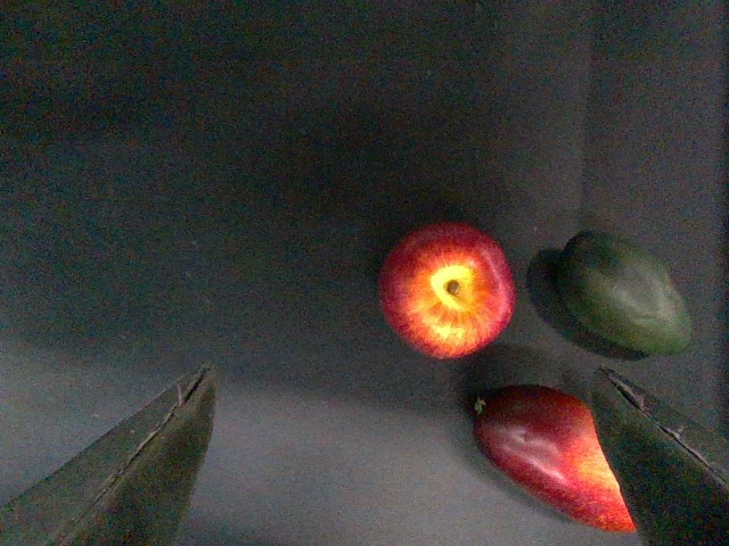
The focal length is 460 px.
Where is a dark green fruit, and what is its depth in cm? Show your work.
Pixel: (623, 291)
Edge pixels: (598, 336), (654, 257)
Size in the image = √((654 - 598)² + (336 - 257)²) = 97 px
Actual size ≈ 6.1 cm
Distance from the camera = focal length · actual size / size in the image = 460 · 6.1 / 97 = 28.9 cm
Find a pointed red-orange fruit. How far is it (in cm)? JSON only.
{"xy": [547, 454], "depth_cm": 24.7}
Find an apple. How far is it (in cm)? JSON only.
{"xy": [447, 290], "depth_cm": 25.7}
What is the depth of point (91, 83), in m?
0.33
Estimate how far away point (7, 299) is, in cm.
29.6
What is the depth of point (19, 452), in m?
0.28
